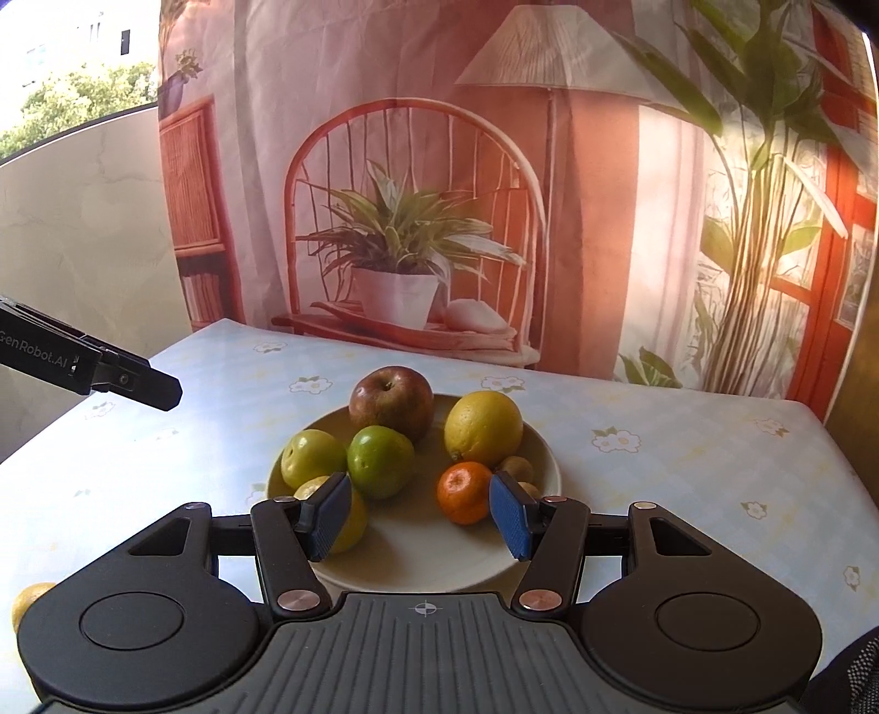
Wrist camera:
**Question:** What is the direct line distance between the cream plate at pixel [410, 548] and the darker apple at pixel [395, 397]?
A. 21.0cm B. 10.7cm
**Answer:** B

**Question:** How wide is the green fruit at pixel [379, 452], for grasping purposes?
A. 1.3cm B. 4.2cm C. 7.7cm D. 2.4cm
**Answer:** B

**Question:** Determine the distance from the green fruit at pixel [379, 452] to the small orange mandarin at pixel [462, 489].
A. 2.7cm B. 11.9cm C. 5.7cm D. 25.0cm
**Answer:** C

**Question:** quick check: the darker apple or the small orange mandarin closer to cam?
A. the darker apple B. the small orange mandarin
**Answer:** B

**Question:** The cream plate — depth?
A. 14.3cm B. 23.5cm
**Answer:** B

